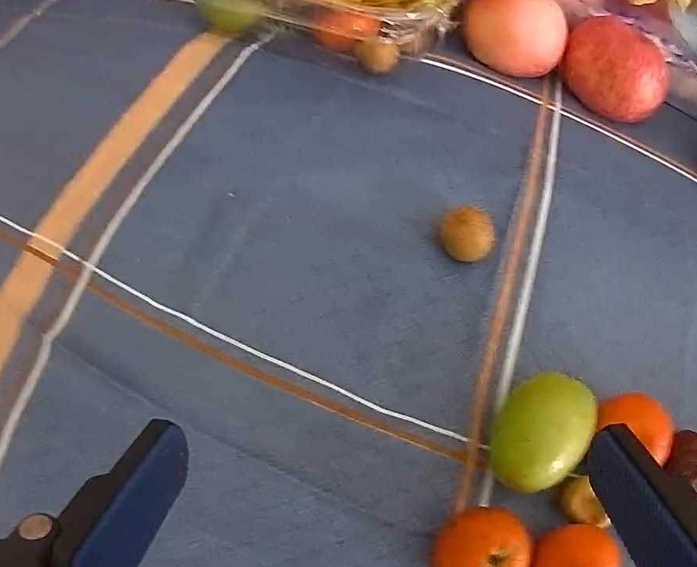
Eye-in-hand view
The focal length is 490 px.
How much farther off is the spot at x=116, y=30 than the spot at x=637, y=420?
Depth-wise, the spot at x=116, y=30 exceeds the spot at x=637, y=420 by 0.128 m.
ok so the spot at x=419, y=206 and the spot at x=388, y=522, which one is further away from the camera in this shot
Between the spot at x=419, y=206 and the spot at x=388, y=522, the more distant from the lens is the spot at x=419, y=206.
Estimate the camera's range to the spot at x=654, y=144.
From the look of it, the spot at x=654, y=144 is 0.283 m from the camera.
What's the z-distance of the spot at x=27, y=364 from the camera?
In this image, the depth of the spot at x=27, y=364 is roughly 0.182 m.
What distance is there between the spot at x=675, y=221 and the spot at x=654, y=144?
The estimated distance from the spot at x=654, y=144 to the spot at x=675, y=221 is 0.072 m.
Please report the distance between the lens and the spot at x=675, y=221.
The distance from the camera to the spot at x=675, y=221 comes out to 0.247 m.
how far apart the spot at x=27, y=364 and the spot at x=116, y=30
The actual distance between the spot at x=27, y=364 and the spot at x=116, y=30 is close to 0.250 m.
